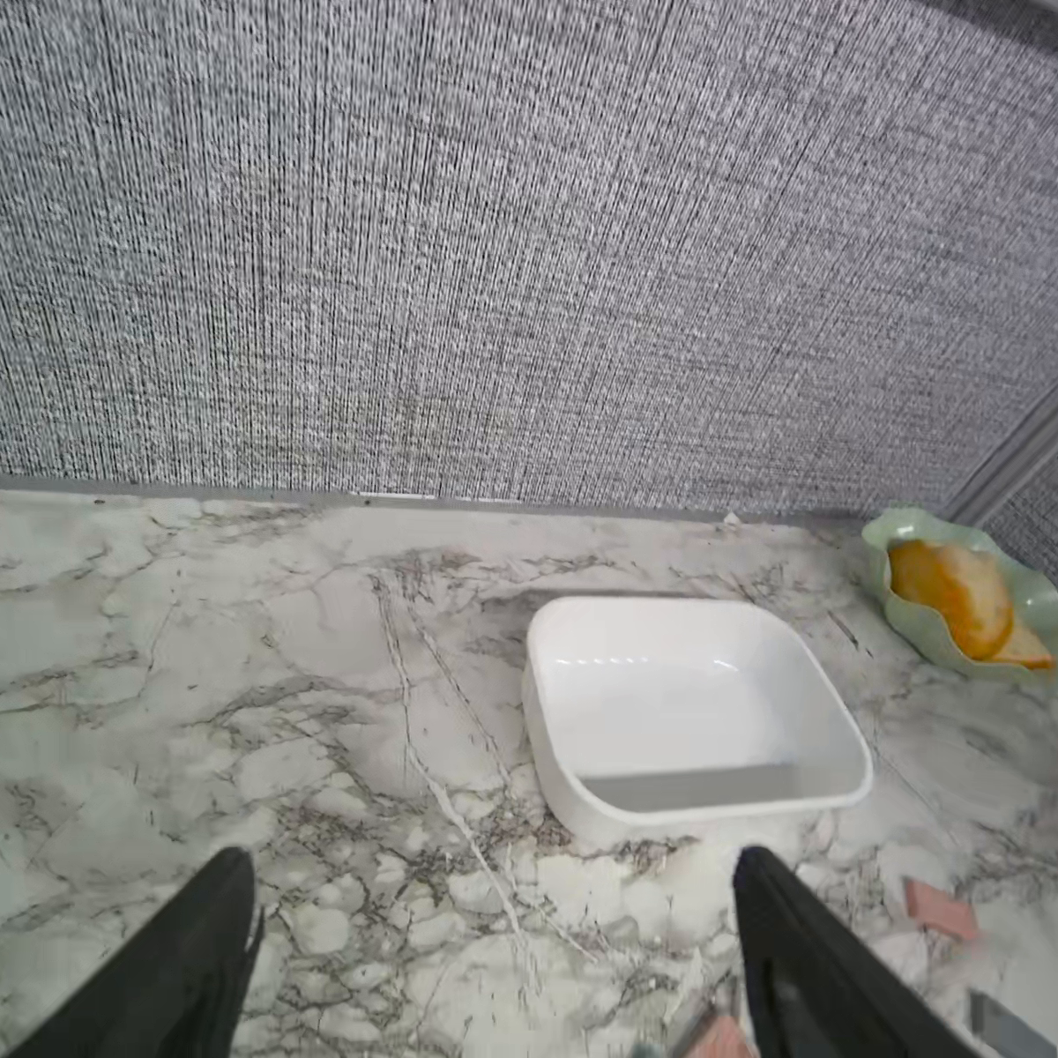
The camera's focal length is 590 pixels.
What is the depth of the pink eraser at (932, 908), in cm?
40.1
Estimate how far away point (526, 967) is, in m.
0.337
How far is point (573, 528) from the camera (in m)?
0.613
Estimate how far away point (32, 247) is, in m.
0.416
